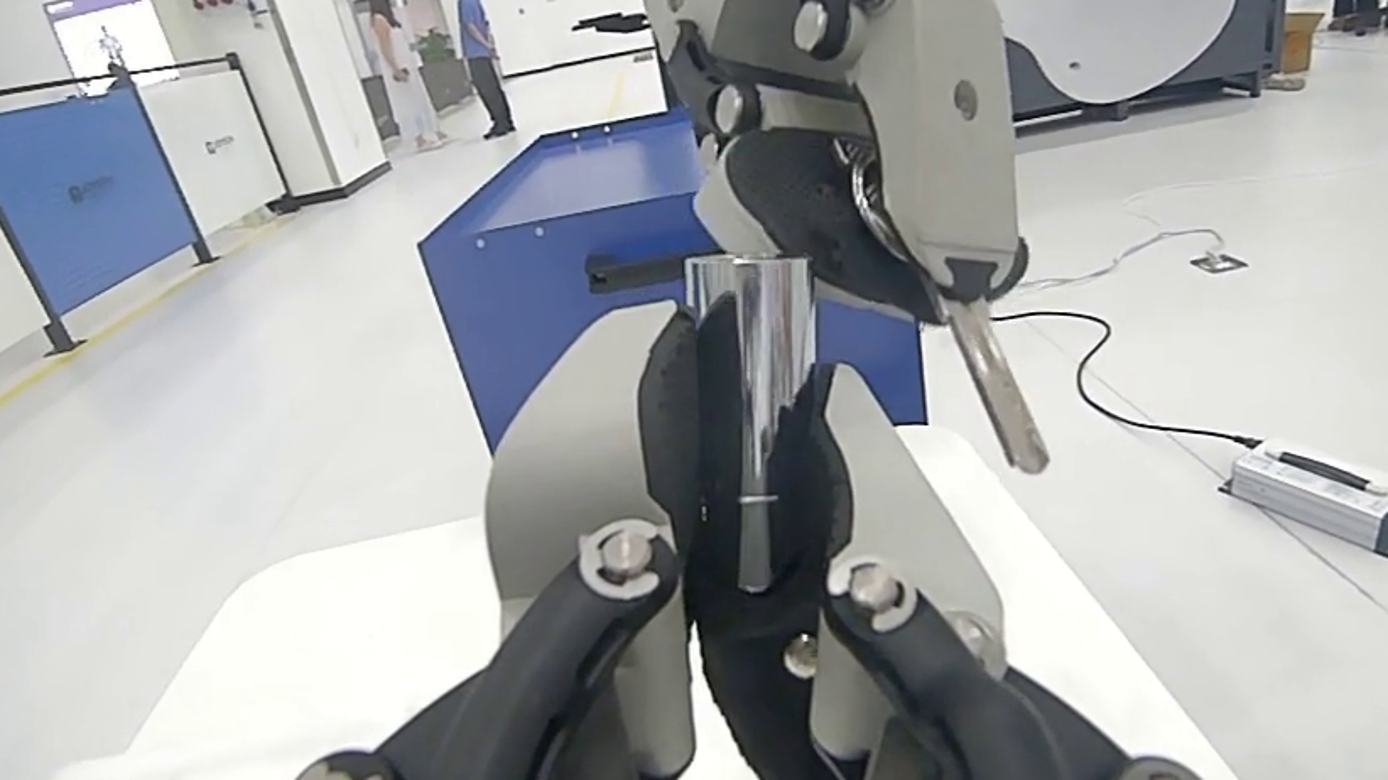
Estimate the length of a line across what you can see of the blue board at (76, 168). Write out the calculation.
True size ≈ 90.6 cm
Opposite edges: (46, 105), (128, 277)
Apparent size = √((128 − 46)² + (277 − 105)²) = 191 px
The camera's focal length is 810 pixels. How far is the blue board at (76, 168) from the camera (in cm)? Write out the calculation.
Distance from the camera = focal length × true size / apparent size = 810 × 90.6 / 191 = 384.2 cm
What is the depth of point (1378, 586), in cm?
120.8
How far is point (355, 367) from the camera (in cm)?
279.6
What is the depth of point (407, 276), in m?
3.79
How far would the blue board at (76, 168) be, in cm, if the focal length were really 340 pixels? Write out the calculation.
Distance from the camera = focal length × true size / apparent size = 340 × 90.6 / 191 = 161.3 cm
